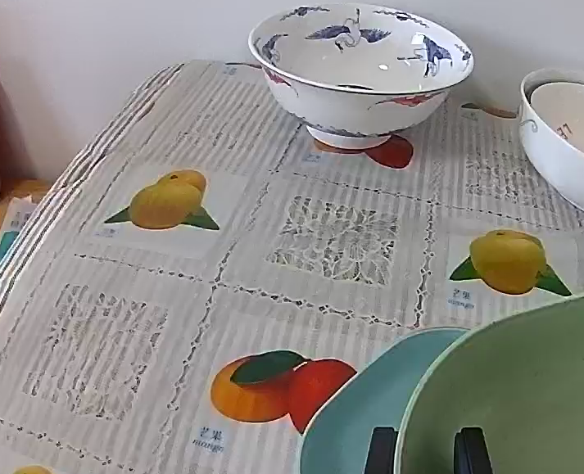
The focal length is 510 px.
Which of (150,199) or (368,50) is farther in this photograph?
(368,50)

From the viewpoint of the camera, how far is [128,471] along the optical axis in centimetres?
22.8

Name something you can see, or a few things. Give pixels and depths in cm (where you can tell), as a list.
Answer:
- blue plate (352, 443): 22.0 cm
- counter (147, 320): 29.3 cm
- blue-and-white bowl (360, 87)

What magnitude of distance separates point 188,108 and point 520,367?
0.404 meters

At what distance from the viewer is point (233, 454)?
9.25 inches

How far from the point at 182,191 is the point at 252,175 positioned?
55 millimetres

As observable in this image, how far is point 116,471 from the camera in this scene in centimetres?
22.8

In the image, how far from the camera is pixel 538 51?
17.42 inches

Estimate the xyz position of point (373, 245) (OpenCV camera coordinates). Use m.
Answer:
(0.054, 0.005, 0.332)

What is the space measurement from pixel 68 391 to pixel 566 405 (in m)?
0.253

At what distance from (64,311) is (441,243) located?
9.99 inches

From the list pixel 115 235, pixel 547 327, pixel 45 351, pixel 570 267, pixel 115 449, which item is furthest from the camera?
pixel 115 235

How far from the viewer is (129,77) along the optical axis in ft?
1.869

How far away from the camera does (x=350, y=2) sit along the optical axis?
1.524ft

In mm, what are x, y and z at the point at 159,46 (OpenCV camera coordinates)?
(-161, -218, 538)

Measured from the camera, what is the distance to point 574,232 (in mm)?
343

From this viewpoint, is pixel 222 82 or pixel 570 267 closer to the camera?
pixel 570 267

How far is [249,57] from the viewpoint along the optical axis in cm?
52.3
